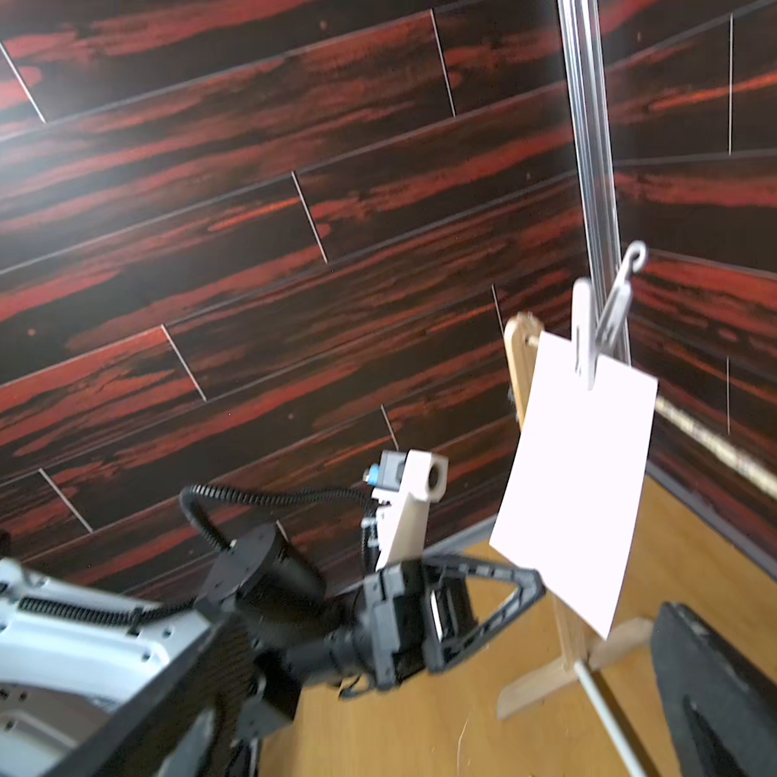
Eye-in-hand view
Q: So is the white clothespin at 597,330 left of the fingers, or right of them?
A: Right.
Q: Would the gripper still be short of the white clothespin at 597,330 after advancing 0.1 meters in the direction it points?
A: Yes.
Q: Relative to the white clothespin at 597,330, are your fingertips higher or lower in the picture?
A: Lower.
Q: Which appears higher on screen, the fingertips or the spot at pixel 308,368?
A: The spot at pixel 308,368.
